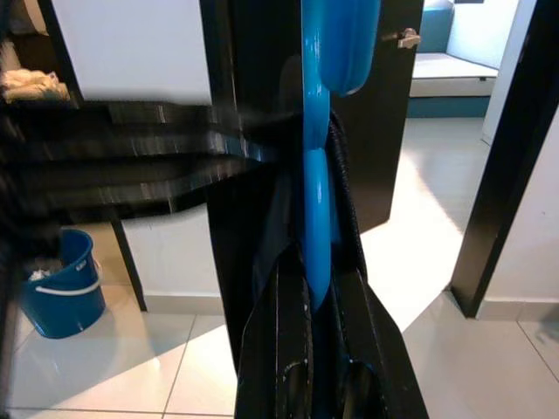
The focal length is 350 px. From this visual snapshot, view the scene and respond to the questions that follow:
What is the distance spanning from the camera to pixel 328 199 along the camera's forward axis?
0.272 feet

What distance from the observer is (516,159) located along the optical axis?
906 mm

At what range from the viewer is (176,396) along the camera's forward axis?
95.9cm

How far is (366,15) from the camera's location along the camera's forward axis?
0.071 meters

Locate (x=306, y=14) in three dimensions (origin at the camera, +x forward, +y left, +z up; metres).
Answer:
(0.076, -0.007, 0.040)

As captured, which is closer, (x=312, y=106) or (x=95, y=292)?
(x=312, y=106)

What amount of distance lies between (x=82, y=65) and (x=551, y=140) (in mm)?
1137

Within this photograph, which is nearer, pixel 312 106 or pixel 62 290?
pixel 312 106

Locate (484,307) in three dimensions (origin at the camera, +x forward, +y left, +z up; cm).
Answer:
(105.3, -63.1, -32.5)

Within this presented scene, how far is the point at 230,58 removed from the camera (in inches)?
34.86

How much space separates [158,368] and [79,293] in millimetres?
345

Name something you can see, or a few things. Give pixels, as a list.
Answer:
- blue bucket (61, 283)

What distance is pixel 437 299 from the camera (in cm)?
116.5

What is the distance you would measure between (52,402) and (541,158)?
4.641 feet

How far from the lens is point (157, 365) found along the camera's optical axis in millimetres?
1040

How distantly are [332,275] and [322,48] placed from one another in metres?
0.050

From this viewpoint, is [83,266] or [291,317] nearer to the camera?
[291,317]

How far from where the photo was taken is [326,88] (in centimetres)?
8.6
